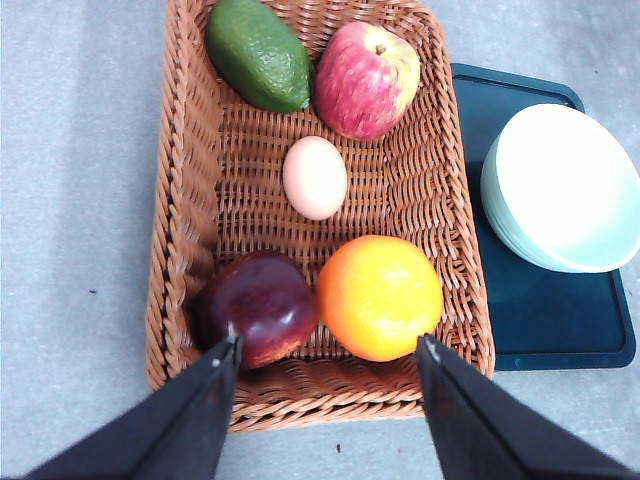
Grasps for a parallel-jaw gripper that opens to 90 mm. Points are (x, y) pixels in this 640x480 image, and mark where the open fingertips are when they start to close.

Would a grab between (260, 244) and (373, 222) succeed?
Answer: No

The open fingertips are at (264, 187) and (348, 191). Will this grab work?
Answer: Yes

